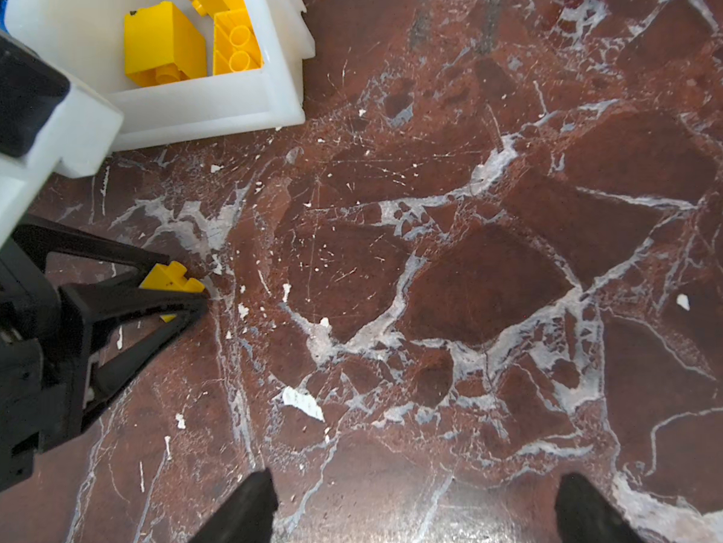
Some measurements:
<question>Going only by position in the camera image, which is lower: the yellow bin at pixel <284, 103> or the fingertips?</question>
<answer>The fingertips.</answer>
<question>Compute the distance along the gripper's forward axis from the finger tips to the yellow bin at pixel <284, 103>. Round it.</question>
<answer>16 centimeters.</answer>
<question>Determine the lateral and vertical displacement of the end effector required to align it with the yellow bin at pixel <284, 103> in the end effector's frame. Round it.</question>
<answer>6 centimeters to the left and 6 centimeters up.</answer>
